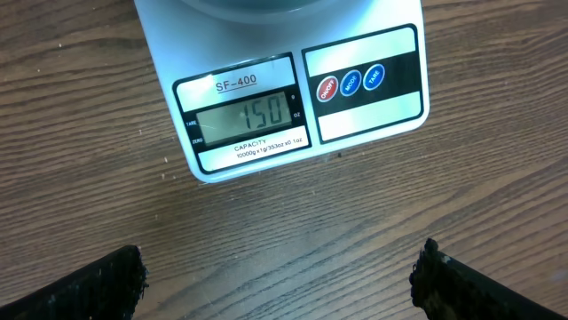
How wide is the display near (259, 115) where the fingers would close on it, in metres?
0.019m.

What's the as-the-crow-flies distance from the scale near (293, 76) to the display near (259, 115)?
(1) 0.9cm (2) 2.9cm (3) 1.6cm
2

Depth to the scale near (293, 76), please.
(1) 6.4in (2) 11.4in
1

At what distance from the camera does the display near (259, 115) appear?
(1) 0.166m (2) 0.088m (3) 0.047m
1

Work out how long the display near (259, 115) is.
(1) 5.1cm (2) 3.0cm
1

